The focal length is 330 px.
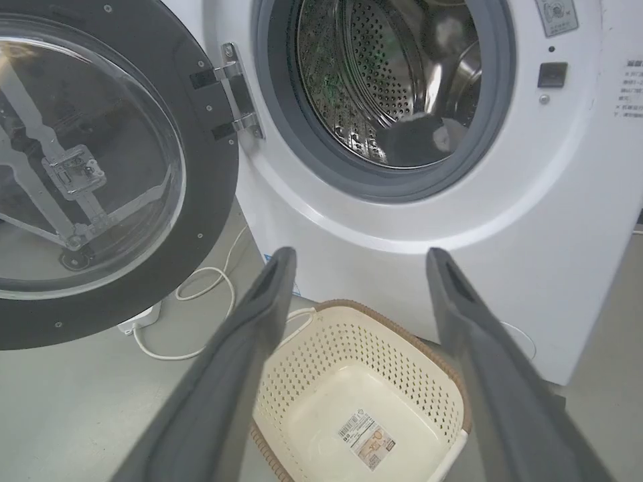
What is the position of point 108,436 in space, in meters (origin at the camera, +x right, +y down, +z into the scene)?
(-0.408, 0.376, 0.648)

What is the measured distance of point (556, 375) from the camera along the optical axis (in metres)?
0.472

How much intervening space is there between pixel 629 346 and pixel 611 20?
0.575 m

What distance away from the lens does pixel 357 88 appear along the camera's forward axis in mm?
644

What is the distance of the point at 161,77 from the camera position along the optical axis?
424 millimetres

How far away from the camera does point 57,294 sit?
42.4cm

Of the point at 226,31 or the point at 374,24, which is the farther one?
the point at 374,24

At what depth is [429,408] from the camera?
50.6 centimetres

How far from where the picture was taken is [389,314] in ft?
2.033

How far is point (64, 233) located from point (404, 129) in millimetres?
494

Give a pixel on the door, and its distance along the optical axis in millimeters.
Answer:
[205, 201], 510 millimeters

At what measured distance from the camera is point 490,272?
426 millimetres

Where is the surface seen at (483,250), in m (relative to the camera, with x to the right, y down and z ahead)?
(0.211, 0.013, 0.411)

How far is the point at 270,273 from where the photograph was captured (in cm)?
9.9

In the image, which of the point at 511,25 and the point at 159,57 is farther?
the point at 159,57

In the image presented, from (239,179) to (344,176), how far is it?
0.224 meters

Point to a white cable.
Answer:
[233,294]

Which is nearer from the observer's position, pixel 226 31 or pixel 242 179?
pixel 226 31

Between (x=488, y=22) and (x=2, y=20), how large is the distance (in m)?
0.464
